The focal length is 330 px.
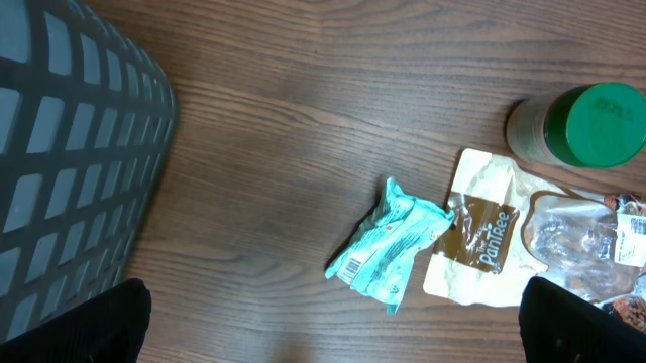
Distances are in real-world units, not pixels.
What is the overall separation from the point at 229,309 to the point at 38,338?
12.27 inches

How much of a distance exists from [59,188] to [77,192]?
0.055ft

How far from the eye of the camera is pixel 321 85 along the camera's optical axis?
32.2 centimetres

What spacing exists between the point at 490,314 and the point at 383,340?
120mm

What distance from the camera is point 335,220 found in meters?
0.339

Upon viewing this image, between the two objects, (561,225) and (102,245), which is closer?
(102,245)

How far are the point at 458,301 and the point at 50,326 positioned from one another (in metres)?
0.359

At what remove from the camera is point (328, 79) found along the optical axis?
32.1 cm

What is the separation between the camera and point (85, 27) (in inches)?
6.18

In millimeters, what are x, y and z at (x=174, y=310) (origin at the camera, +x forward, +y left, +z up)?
(350, 161, -137)

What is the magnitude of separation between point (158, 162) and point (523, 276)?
0.370 metres

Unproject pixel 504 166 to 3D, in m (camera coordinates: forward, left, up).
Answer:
(0.330, -0.182, 0.016)

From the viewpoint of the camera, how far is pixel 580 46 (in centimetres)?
32.0

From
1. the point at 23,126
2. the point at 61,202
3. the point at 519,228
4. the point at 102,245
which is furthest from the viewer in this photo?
the point at 519,228

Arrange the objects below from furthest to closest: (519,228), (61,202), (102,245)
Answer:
(519,228), (102,245), (61,202)

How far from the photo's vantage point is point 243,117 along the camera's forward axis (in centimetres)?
32.5

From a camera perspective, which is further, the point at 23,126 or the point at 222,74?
the point at 222,74

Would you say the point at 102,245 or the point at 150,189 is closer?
the point at 102,245

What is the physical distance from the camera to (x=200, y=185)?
0.333 meters

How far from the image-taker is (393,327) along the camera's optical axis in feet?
1.162

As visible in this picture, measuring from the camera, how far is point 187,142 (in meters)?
0.328

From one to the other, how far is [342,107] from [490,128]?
15.0cm

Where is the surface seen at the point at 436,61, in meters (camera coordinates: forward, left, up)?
(0.320, -0.110, 0.119)
